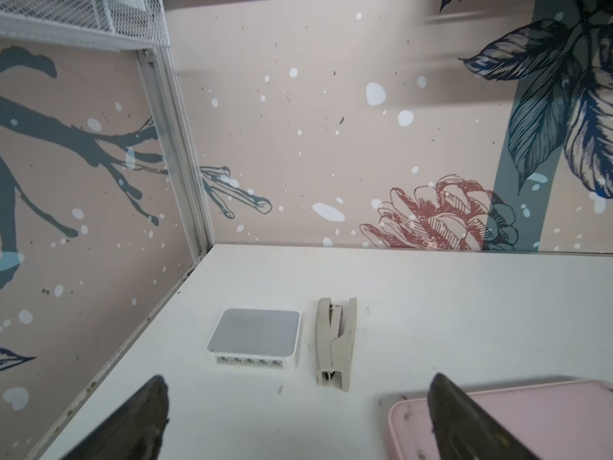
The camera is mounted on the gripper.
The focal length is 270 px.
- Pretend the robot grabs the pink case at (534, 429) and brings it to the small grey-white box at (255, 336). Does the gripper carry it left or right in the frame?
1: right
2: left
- 2
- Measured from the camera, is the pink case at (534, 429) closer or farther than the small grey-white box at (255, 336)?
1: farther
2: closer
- 2
